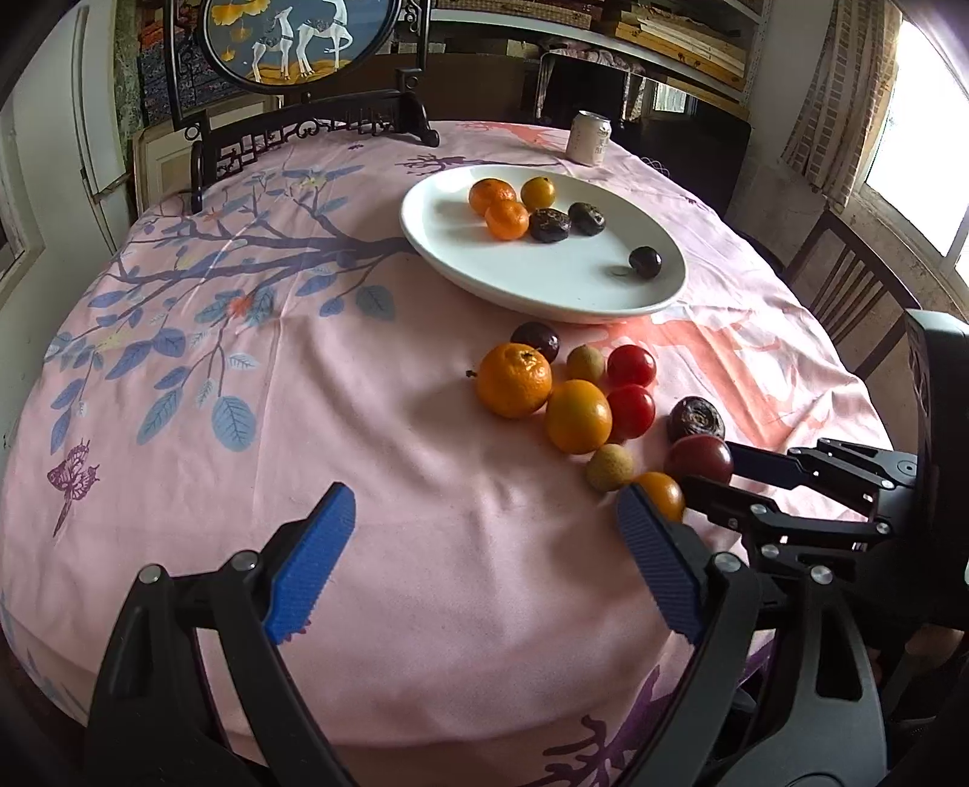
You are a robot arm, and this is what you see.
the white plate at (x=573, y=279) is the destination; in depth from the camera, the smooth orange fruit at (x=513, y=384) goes farther
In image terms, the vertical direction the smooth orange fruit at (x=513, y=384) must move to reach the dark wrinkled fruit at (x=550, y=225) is up.
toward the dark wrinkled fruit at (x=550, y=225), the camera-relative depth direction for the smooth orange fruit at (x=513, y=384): farther
